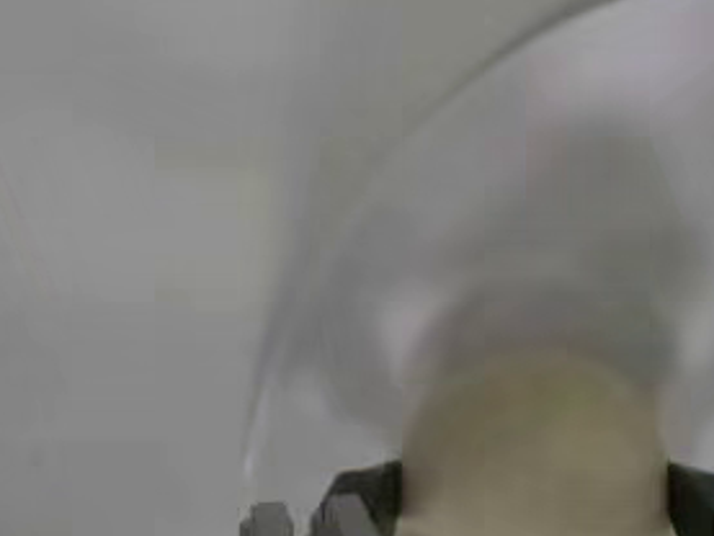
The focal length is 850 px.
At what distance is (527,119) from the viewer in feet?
0.765

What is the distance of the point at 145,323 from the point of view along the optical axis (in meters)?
0.272

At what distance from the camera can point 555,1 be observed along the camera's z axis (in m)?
0.253

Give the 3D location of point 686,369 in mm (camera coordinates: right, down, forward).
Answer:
(99, 31, 240)

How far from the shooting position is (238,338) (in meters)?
0.267

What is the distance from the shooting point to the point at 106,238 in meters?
0.275

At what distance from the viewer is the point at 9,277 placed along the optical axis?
0.917 ft

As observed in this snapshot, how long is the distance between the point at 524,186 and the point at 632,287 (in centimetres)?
4.5

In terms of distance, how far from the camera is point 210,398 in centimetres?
26.8

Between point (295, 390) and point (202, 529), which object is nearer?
point (295, 390)

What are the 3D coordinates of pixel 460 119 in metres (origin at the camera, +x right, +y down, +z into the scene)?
(0.029, -0.041, 0.233)

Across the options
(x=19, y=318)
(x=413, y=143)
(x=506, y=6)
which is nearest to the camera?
(x=413, y=143)

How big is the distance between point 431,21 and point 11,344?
0.163 meters

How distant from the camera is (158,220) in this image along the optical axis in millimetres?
272

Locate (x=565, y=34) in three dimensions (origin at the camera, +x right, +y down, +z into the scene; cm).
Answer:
(5.8, -6.4, 22.7)

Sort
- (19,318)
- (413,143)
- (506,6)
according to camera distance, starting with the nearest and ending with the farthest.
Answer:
(413,143)
(506,6)
(19,318)

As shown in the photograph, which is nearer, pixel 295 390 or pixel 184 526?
pixel 295 390

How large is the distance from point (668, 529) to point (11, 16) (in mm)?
248

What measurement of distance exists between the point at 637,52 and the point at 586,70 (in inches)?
0.60

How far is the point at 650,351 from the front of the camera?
0.794 feet

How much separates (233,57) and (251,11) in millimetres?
15

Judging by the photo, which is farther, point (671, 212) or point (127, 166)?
point (127, 166)

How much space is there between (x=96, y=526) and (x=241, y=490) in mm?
46
